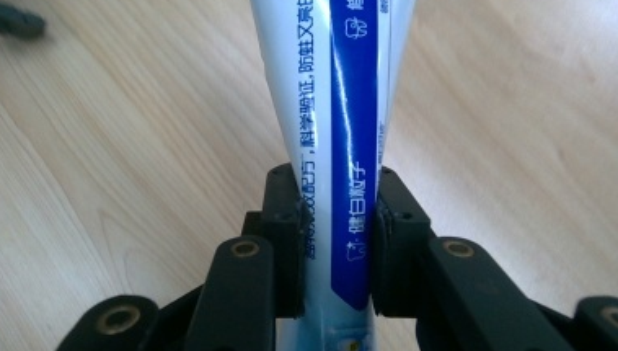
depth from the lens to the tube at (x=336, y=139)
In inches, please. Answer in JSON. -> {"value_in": 3.0}
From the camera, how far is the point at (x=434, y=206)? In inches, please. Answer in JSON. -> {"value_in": 8.3}
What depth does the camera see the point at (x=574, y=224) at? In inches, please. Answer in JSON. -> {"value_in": 8.1}
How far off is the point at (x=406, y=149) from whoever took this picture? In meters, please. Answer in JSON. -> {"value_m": 0.217}
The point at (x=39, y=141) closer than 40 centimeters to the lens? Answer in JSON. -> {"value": true}
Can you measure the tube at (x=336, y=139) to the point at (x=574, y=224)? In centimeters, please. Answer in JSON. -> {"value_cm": 19.9}
